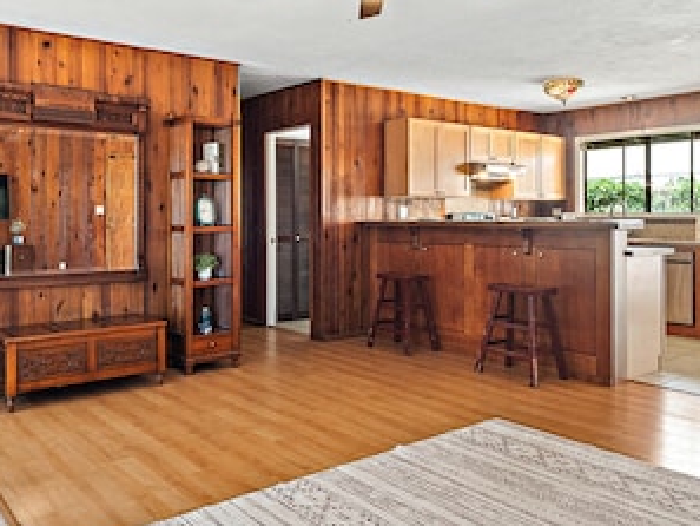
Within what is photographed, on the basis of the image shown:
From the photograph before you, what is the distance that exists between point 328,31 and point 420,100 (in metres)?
2.70

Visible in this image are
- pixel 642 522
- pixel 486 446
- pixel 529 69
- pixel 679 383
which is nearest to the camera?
pixel 642 522

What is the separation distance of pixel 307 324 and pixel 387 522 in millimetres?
4932

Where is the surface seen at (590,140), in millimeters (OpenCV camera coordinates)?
(2903, -1498, 8177)

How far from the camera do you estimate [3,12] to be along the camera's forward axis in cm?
419

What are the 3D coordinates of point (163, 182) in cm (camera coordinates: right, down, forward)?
(-146, -63, 518)

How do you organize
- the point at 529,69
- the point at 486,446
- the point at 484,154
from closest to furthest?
the point at 486,446 < the point at 529,69 < the point at 484,154

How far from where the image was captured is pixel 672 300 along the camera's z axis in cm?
680

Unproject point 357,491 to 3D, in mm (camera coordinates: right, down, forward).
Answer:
(26, 968, 2887)

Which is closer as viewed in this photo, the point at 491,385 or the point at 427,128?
the point at 491,385

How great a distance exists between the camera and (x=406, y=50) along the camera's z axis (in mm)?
5278

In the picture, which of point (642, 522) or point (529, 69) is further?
point (529, 69)

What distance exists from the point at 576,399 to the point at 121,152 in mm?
3642

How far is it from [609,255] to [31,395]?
4.06 m

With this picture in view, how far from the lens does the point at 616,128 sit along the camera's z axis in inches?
309

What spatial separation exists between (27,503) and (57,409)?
139cm

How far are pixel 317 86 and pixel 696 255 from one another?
4.02m

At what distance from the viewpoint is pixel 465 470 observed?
315 cm

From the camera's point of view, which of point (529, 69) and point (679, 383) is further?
point (529, 69)

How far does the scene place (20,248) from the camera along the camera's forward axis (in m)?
4.54

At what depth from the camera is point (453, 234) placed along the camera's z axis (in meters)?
5.98

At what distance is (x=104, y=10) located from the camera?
4147 millimetres

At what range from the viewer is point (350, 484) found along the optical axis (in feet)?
9.71
